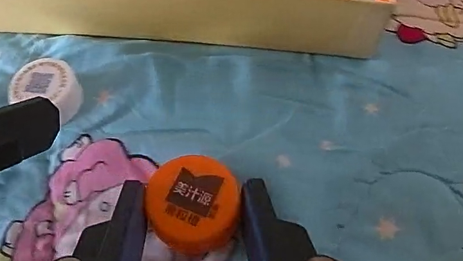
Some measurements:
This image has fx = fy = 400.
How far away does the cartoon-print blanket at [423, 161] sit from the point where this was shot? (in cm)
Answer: 13.4 cm
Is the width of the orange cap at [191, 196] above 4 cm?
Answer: No
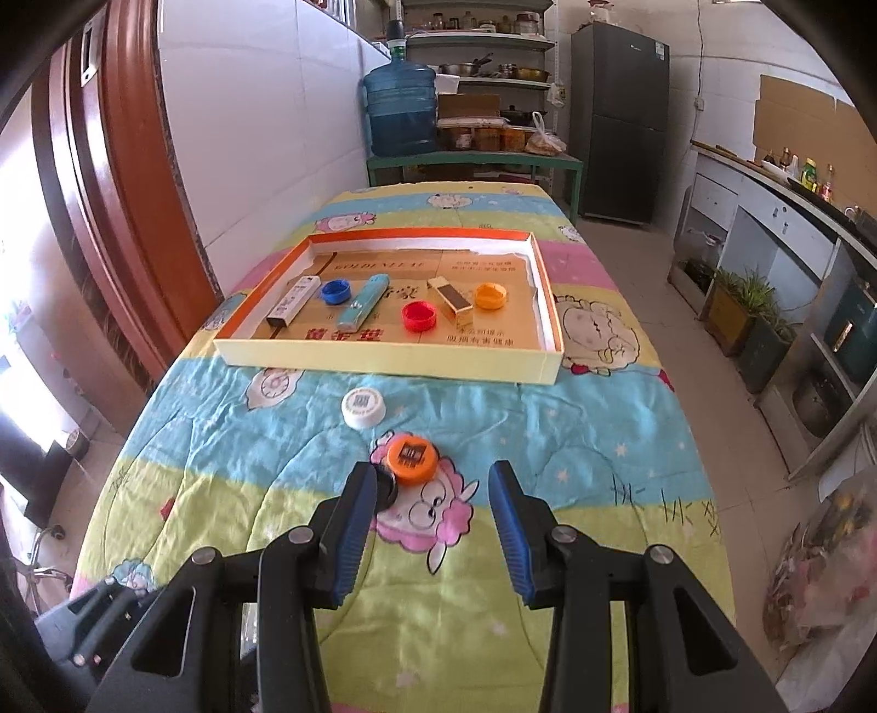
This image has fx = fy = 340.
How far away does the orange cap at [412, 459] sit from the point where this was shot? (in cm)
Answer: 19.6 cm
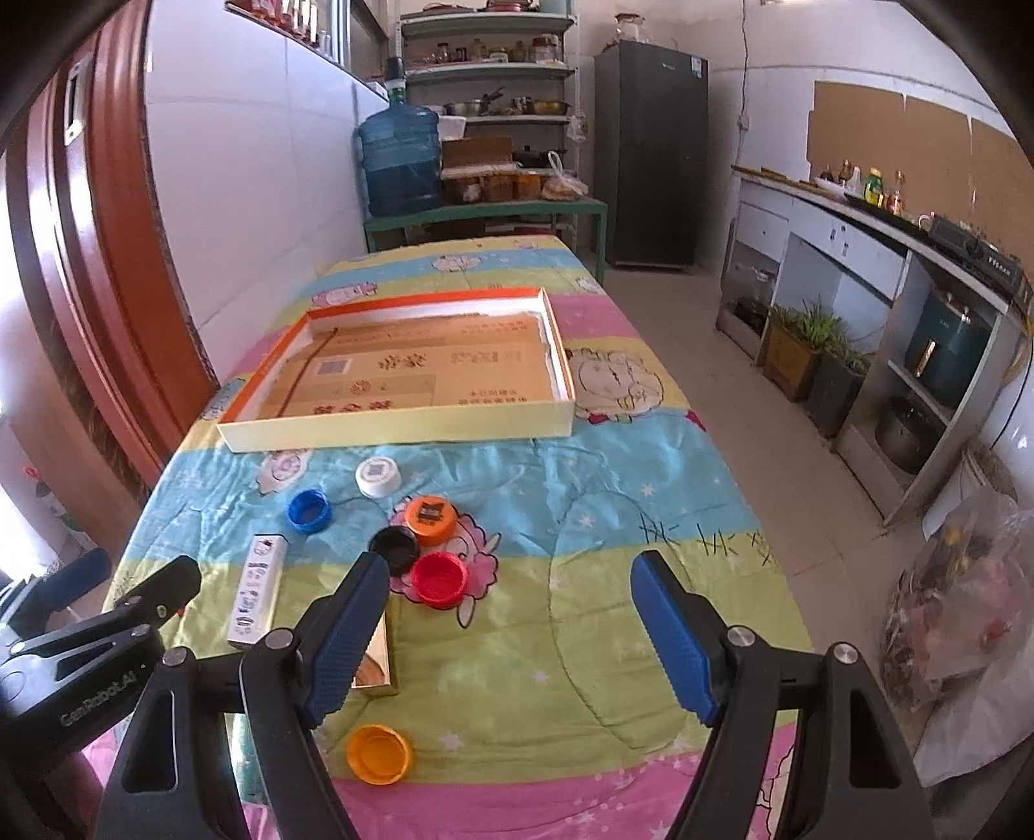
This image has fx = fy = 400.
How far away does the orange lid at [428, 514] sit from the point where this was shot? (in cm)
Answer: 23.0 cm
